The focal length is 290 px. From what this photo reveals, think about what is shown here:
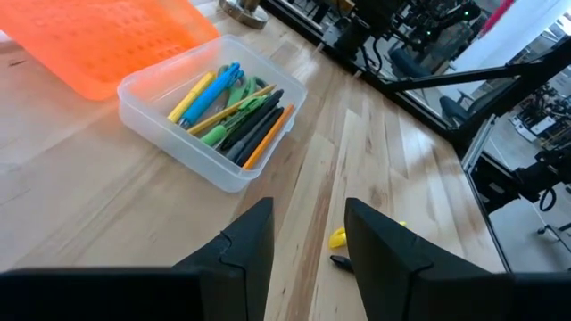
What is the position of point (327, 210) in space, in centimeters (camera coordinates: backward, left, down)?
(-31.1, -4.3, 5.1)

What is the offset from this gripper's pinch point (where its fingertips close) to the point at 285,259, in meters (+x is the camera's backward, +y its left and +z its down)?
(-0.132, 0.011, 0.061)

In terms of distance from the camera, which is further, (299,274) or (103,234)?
(299,274)

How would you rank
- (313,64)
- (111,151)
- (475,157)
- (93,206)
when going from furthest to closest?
1. (475,157)
2. (313,64)
3. (111,151)
4. (93,206)

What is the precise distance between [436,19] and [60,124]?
189.4 cm

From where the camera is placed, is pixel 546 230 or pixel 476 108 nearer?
pixel 476 108

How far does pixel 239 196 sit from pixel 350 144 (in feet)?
0.78

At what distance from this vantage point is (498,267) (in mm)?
428

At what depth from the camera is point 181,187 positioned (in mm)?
234

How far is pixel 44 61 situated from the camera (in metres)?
0.23

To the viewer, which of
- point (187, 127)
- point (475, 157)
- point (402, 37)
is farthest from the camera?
point (402, 37)

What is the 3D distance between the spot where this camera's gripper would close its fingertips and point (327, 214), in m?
0.20

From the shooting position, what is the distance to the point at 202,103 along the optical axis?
0.956 feet

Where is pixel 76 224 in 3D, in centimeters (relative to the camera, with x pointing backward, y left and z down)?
(-17.7, 13.0, 3.8)

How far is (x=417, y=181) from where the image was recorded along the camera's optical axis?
481 mm

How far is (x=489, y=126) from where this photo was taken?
0.67 m

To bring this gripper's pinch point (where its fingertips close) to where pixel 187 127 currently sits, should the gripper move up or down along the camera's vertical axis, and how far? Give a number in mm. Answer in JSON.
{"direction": "up", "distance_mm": 53}

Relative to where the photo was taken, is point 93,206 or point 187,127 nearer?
point 93,206

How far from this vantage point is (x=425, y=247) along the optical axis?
0.223 feet

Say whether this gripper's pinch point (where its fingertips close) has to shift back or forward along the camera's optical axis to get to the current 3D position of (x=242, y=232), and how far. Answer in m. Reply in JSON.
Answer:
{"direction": "back", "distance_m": 0.033}

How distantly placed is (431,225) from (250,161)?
0.948 feet

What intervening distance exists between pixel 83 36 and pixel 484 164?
854 mm

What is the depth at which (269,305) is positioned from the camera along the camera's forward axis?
0.21 meters

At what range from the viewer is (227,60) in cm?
39.0

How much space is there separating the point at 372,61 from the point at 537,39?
4408 millimetres

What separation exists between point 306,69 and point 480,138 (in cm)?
45.2

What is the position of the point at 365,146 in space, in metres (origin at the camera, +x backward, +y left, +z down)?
(-0.464, -0.125, -0.026)
